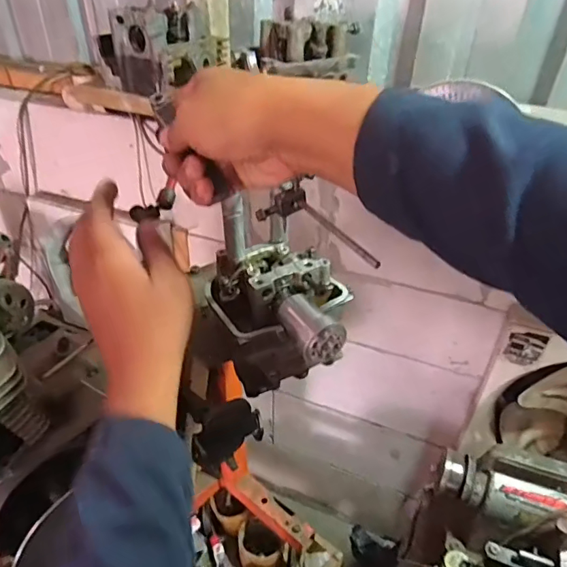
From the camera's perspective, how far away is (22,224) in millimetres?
1088

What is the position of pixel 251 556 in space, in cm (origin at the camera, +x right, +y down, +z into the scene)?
(-5.9, 49.9, 83.0)

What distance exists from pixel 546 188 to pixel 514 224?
21 mm

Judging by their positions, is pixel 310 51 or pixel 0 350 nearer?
pixel 0 350

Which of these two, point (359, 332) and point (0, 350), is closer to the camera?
point (0, 350)

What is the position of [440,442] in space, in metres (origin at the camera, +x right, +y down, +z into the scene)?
(0.306, 0.316, 0.929)

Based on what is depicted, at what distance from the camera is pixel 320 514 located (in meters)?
1.307

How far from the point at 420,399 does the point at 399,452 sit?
177 millimetres

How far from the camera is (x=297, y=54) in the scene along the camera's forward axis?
0.600 meters

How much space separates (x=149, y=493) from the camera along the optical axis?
0.974 feet

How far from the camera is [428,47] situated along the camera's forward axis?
0.707 m

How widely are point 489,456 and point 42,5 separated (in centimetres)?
112.6

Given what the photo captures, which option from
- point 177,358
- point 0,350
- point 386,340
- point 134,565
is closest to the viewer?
point 134,565

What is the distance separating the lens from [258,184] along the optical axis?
1.142ft

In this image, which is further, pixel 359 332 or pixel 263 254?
pixel 359 332

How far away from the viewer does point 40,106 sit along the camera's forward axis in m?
0.936

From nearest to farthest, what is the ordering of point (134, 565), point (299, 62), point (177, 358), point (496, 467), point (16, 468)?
point (134, 565) < point (177, 358) < point (16, 468) < point (299, 62) < point (496, 467)

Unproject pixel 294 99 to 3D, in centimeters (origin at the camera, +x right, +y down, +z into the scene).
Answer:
(0.6, -10.7, 29.1)

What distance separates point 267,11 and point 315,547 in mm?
936

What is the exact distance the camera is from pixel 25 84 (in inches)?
39.90

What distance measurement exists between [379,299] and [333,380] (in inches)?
9.14

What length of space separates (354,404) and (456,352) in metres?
0.257

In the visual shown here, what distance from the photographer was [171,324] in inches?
13.38
